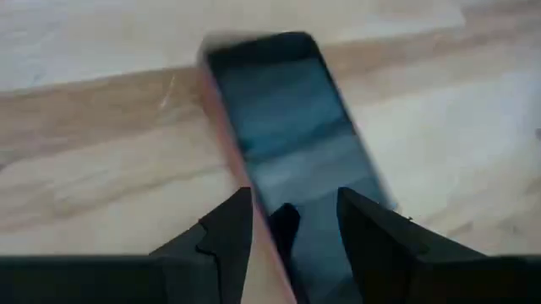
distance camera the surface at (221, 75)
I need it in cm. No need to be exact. 14 cm
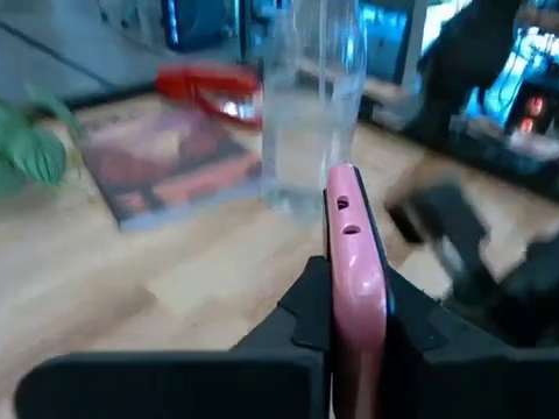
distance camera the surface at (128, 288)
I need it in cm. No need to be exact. 29 cm
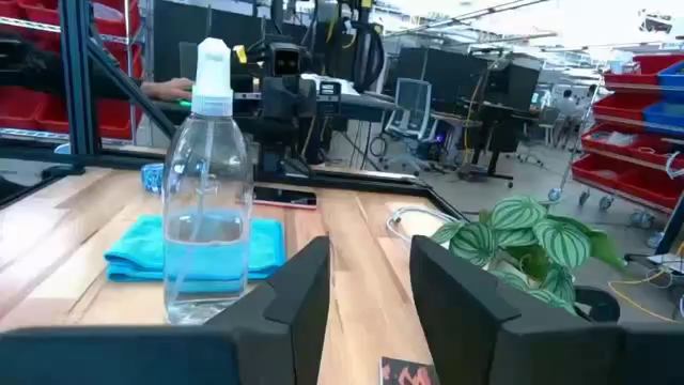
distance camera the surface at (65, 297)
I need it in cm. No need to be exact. 33 cm
